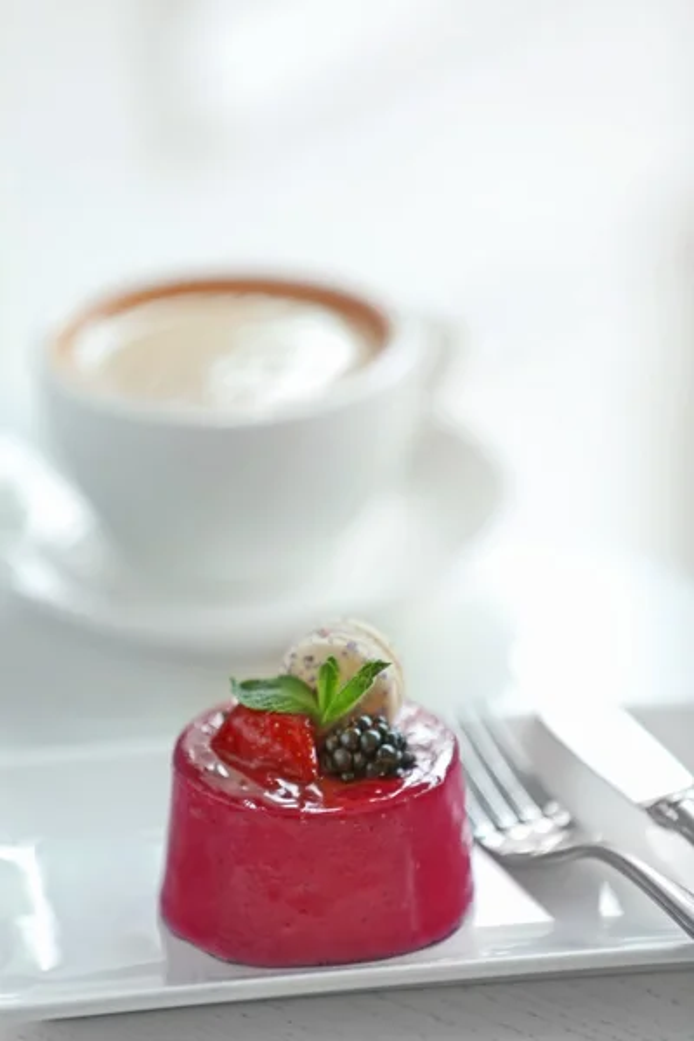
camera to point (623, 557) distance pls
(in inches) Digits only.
32.9
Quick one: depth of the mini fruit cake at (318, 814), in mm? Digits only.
594
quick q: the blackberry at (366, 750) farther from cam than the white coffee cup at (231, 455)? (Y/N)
N.
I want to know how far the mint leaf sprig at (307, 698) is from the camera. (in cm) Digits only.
61.1
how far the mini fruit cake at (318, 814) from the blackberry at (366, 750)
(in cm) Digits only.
1.9
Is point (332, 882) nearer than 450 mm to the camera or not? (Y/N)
N.
